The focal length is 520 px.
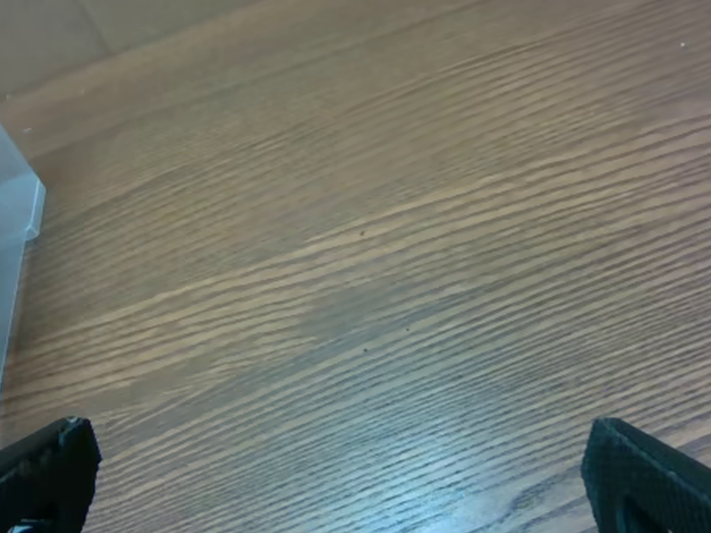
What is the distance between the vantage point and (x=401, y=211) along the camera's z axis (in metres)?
0.299

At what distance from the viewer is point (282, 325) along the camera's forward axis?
0.868 feet

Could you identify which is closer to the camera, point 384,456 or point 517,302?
point 384,456

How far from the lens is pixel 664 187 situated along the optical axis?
0.272 meters

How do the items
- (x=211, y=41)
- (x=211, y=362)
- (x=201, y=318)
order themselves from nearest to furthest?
(x=211, y=362) → (x=201, y=318) → (x=211, y=41)

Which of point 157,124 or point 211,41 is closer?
point 157,124

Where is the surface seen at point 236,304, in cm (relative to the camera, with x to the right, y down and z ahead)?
(-6.5, 2.1, 27.9)

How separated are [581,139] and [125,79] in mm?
414

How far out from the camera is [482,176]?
30.4 cm

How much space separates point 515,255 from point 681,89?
0.541 feet

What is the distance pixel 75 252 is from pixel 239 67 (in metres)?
0.222

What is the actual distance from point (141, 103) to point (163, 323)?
0.259 metres

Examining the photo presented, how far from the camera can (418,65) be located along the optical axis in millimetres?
394

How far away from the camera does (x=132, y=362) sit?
26.8cm

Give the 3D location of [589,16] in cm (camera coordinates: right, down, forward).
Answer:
(17.5, -18.7, 38.7)

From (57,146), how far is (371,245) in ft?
1.049

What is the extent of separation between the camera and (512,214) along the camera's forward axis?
281 mm

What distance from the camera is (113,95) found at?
1.552 feet

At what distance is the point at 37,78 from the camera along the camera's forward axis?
1.743 feet

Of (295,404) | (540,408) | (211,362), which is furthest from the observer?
(211,362)

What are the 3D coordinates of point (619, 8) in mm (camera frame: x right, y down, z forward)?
(197, -193, 386)

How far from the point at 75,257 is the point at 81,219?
0.039m
